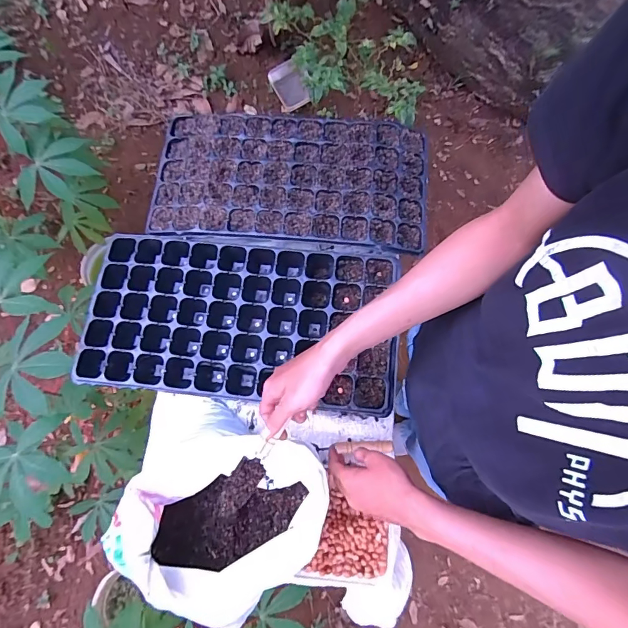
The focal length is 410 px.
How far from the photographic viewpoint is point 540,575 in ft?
1.18

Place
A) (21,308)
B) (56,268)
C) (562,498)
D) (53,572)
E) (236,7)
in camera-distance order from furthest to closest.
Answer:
1. (236,7)
2. (56,268)
3. (53,572)
4. (21,308)
5. (562,498)

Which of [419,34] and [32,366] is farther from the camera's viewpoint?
[419,34]

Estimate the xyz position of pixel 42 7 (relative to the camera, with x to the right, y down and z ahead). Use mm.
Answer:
(-1178, -1330, 1787)

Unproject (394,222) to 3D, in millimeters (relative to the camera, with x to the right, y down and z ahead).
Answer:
(147, -168, 747)

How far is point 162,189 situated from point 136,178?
925 millimetres

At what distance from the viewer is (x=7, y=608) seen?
48.19 inches

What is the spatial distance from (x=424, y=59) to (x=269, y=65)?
75.3cm

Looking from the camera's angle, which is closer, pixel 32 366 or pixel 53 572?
pixel 32 366

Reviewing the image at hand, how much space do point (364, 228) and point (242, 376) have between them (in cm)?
33.6

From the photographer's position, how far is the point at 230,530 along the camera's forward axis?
0.57m

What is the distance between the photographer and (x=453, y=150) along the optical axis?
1860 mm

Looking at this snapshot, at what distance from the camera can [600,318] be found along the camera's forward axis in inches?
10.80

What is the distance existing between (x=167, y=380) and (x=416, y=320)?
43.7 cm

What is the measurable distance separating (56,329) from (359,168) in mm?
667

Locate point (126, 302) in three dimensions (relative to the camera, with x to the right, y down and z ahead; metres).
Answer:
(-0.328, -0.021, 0.737)

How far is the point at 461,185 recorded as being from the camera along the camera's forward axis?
180.1 centimetres

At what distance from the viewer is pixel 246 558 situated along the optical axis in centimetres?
52.1

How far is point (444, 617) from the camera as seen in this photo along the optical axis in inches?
48.75

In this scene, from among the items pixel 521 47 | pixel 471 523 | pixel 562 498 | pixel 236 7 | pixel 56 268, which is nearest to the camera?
pixel 562 498

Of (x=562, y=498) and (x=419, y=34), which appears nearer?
(x=562, y=498)

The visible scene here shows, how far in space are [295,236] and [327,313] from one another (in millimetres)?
157

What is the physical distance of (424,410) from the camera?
1.667 ft
